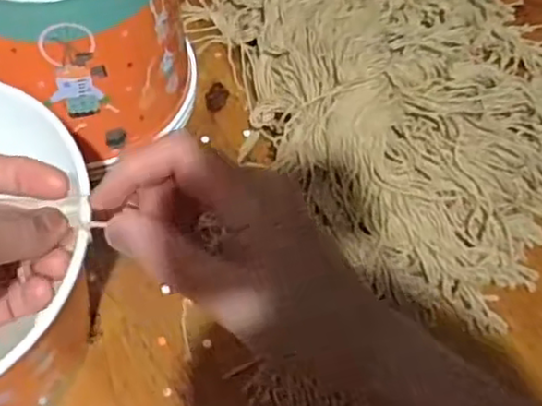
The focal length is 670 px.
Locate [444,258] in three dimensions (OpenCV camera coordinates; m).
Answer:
(0.097, 0.030, 0.409)

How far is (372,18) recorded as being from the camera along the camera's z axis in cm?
48.0

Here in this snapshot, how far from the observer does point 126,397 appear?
38.4 centimetres

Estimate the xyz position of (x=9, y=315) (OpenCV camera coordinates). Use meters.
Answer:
(-0.109, 0.047, 0.274)

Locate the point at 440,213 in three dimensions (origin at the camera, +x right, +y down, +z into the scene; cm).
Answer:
(9.7, 0.4, 41.3)

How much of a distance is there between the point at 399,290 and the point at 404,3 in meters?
0.219

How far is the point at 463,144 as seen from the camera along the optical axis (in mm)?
423

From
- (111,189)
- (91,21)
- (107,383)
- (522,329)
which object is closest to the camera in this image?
(111,189)

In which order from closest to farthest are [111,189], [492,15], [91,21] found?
[111,189]
[91,21]
[492,15]

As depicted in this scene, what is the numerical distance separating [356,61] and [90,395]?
0.861ft

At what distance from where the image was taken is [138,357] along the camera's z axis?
395mm

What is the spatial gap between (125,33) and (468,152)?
0.707ft

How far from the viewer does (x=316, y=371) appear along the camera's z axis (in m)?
0.390

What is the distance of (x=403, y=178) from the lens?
0.416 meters

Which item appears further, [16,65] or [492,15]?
[492,15]

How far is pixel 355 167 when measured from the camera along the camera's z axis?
420mm

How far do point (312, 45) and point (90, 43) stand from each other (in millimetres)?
165

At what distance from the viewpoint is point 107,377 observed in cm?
38.8

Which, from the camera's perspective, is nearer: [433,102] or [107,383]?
[107,383]

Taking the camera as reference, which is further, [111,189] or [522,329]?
[522,329]

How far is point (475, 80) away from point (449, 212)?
4.01 inches

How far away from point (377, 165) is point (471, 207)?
5.7 centimetres

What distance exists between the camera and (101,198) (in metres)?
0.261
